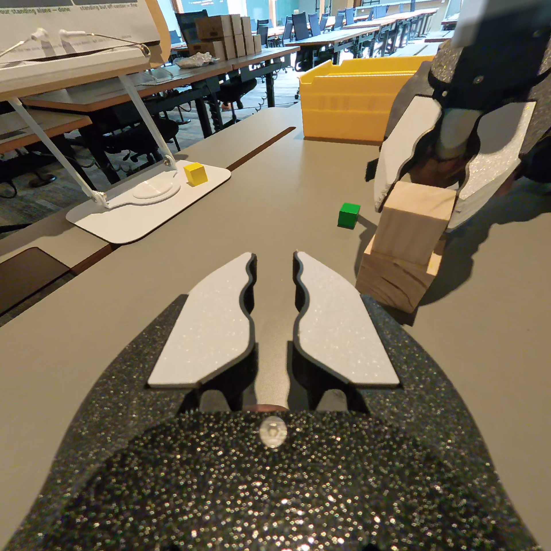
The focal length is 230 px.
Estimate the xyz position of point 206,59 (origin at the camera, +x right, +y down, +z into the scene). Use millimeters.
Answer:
(-563, -1760, 1887)

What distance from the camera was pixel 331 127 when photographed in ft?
1.531

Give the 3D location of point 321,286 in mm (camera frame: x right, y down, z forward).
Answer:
(20, 5, 101)

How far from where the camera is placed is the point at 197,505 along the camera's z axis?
0.040 metres

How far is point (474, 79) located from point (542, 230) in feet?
0.642

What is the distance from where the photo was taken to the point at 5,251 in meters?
0.304

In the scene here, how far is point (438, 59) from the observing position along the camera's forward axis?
17.5 centimetres

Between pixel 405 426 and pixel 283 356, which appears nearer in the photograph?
pixel 405 426

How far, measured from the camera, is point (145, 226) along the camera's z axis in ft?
1.022

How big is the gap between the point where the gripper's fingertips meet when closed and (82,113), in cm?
178.2

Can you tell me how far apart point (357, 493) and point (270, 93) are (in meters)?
3.537

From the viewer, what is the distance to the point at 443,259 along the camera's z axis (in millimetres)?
235

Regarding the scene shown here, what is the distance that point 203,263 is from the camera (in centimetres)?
26.0

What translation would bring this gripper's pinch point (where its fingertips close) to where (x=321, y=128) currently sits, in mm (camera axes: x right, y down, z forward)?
(95, -294, 333)

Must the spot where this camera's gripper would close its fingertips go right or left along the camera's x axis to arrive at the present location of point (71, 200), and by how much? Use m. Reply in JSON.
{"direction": "left", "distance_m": 1.893}

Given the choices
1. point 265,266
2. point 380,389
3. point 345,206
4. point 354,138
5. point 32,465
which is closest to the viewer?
point 380,389

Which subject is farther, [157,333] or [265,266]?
[265,266]

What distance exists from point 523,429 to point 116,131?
9.639 ft

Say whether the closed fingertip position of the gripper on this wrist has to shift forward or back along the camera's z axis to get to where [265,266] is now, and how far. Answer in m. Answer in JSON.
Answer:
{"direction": "forward", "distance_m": 0.104}

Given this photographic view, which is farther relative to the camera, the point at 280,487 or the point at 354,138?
the point at 354,138

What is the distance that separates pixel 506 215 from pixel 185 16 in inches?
123.64

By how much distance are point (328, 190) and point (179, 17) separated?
299.9 centimetres

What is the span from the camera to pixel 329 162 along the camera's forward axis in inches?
16.15

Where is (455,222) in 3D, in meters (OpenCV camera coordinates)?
(0.122, -0.036, 0.157)

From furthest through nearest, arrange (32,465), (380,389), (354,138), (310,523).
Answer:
1. (354,138)
2. (32,465)
3. (380,389)
4. (310,523)

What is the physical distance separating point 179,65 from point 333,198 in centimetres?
239.0

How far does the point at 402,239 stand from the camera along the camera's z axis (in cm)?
16.0
